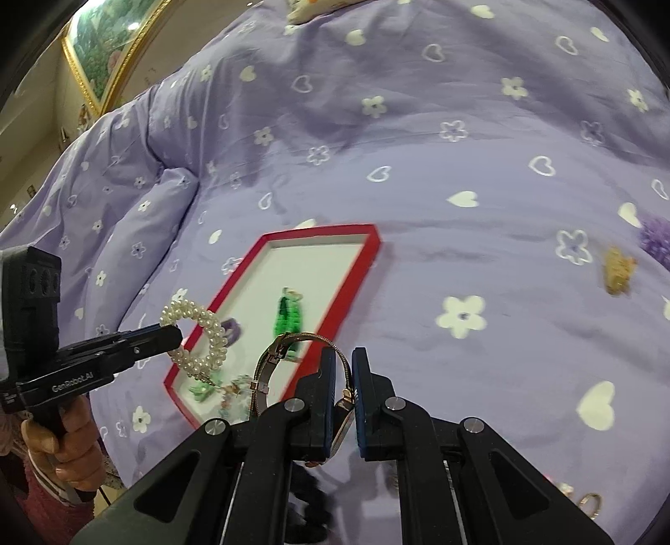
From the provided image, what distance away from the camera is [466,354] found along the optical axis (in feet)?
0.58

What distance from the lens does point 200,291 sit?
418 millimetres

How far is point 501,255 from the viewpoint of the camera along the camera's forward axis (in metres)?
0.21

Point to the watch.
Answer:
(292, 360)

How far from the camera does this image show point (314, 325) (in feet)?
0.88

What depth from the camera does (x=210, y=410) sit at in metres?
0.25

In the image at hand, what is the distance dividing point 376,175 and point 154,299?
0.54m

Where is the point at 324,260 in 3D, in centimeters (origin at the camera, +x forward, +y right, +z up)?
(33.0, -2.1, 3.5)

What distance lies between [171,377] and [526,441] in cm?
40.2

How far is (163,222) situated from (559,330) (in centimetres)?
84.0

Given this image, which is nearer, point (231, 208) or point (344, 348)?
point (344, 348)

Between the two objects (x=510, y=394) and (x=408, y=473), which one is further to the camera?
(x=510, y=394)

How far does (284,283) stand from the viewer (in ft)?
1.11

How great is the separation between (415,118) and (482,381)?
39.3cm

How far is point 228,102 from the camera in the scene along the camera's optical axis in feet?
1.40

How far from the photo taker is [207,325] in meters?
0.19

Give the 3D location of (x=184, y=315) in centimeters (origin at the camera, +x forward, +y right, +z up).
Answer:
(18.0, -12.6, -2.2)

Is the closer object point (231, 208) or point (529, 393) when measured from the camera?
point (529, 393)
